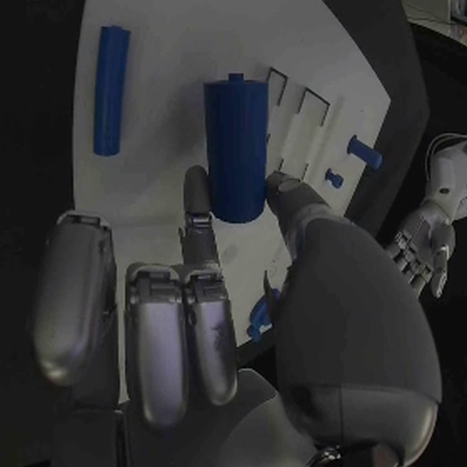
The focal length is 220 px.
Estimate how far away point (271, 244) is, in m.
0.256
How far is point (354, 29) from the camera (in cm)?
17.2
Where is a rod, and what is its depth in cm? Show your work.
Position in the image: (110, 92)
Edge pixels: (103, 156), (115, 28)
Size in the image = √((115 - 103)² + (156 - 28)²) = 129 px
Real size ≈ 5.0 cm
Depth = focal length × real size / size in the image = 220 × 5.0 / 129 = 8.5 cm
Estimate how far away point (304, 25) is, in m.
0.142
